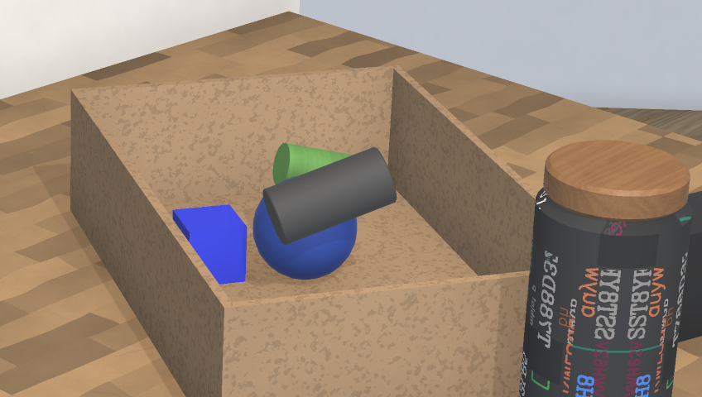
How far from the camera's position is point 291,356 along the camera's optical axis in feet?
3.58

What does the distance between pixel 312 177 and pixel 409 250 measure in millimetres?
120

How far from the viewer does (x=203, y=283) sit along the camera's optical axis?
1099 mm

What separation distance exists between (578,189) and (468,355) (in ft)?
0.40

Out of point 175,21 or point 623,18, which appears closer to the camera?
point 175,21

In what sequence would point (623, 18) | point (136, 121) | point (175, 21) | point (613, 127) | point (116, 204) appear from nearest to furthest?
1. point (116, 204)
2. point (136, 121)
3. point (613, 127)
4. point (175, 21)
5. point (623, 18)

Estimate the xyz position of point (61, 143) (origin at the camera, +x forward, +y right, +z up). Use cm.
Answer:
(145.4, -18.0, 3.4)

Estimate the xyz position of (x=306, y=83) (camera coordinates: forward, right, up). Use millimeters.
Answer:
(1371, -26, 68)

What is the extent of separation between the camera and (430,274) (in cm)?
129.0

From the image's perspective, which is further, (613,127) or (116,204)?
(613,127)

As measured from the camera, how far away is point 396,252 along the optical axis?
1315mm

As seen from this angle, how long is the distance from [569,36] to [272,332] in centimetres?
291.1

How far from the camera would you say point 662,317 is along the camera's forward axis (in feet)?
3.50

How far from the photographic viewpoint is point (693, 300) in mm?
1227

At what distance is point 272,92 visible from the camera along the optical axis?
4.482ft

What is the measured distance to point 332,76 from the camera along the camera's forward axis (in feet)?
4.51

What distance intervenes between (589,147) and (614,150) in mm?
12
